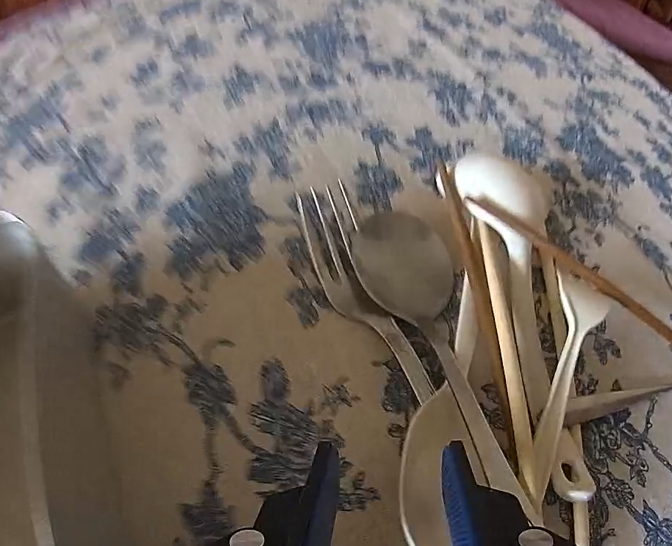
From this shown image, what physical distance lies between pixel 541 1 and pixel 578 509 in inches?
22.03

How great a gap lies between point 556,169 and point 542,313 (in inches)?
4.15

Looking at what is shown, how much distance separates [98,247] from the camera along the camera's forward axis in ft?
0.64

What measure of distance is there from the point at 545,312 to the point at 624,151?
171mm

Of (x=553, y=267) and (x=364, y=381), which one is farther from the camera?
(x=553, y=267)

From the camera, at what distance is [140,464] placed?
13.8 centimetres

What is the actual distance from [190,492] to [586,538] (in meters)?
0.14

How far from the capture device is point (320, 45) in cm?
31.0

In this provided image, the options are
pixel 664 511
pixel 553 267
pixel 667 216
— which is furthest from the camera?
pixel 667 216

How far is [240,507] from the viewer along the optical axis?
13.1cm

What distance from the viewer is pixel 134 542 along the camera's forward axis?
0.12m

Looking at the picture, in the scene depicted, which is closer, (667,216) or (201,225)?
(201,225)

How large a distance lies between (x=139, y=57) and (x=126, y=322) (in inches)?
9.79

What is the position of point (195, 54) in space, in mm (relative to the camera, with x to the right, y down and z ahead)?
(-109, -169, 305)

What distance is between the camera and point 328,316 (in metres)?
0.17

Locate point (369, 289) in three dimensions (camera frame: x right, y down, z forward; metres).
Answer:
(0.013, 0.006, 0.182)

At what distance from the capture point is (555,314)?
17.2 centimetres

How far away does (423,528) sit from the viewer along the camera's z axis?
0.10 metres

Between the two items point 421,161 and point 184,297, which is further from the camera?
point 421,161

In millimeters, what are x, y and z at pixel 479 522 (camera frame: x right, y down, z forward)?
(27, 48, 74)

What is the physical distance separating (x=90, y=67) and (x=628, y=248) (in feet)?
1.33

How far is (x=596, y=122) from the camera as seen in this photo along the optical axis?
0.28m

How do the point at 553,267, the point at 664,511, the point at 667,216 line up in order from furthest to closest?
the point at 667,216
the point at 553,267
the point at 664,511
